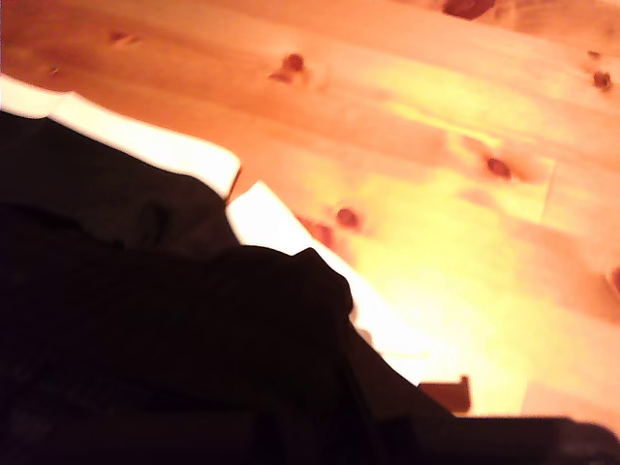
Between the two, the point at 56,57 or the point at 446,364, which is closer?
the point at 446,364

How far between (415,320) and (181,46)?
279 mm

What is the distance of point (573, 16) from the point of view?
0.346 m

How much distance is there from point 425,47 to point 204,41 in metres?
0.176

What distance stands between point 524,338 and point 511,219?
0.078 meters

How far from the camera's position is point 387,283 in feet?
0.945

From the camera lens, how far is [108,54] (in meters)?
0.359

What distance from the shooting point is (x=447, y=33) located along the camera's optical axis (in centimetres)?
34.7

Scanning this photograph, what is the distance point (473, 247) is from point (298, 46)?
0.205 meters

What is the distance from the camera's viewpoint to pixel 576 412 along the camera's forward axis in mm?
257

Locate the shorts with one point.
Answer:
(165, 330)

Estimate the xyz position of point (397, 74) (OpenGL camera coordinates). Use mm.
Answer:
(63, 121, -338)

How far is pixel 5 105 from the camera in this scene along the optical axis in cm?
34.5

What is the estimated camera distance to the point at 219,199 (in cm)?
30.7

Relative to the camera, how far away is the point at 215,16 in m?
0.365

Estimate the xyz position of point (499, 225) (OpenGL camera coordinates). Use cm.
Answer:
(12.3, 0.5, -29.6)

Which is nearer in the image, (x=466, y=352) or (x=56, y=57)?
(x=466, y=352)
